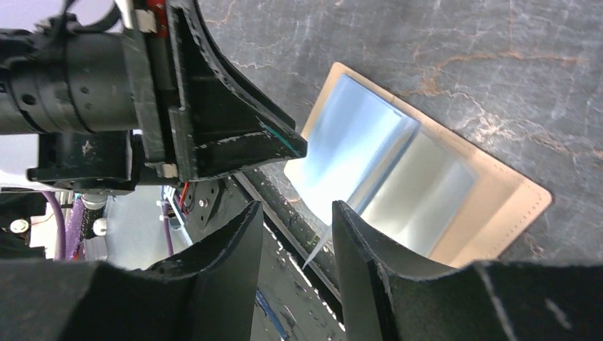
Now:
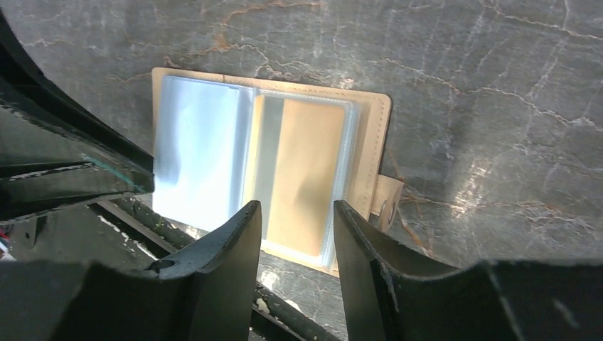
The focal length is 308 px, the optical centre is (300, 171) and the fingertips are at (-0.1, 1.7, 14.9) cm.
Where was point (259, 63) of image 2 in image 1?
[473, 114]
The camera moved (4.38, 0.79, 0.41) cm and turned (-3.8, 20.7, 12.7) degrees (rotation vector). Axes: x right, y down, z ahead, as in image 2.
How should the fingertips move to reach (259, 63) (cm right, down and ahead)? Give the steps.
Same point in image 1: (473, 114)
Lens distortion: small
Corrected for the turn = (473, 114) rotated by (3.8, -20.7, -12.7) degrees = (333, 79)
Shift in x = 333 - 259 = 74 px
Pixels from centre = 333 - 300 = 33 px
Depth = (focal length · move right - pixels from centre · move ahead) / shift = (308 · 4.38 - 33 · 0.41) / 74 = (1349.04 - 13.53) / 74 = 1335.51 / 74 = 18.0 cm
Right of the camera = (x - centre x) · depth / focal length = (259 - 300) · 18.0 / 308 = -2.4 cm
Down from the camera = (y - centre y) · depth / focal length = (63 - 171) · 18.0 / 308 = -6.3 cm
From the fingertips = (right, down, depth) - fingertips = (-2.4, -6.3, 18.0) - (-0.1, 1.7, 14.9) = (-2.3, -8.0, 3.1) cm
If I closed now, would that point be between the fingertips? no
